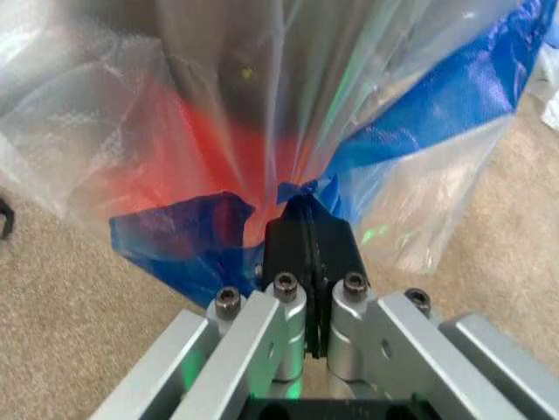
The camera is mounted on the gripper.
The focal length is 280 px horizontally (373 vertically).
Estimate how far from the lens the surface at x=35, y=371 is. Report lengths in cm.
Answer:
approximately 32.0 cm
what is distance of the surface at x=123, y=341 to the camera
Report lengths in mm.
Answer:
approximately 350 mm
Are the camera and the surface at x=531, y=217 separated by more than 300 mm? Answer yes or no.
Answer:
yes
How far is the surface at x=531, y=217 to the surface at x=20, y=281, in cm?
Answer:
approximately 89.6 cm
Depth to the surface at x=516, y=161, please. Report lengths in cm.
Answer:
approximately 65.7 cm
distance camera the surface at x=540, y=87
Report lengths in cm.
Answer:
approximately 76.6 cm
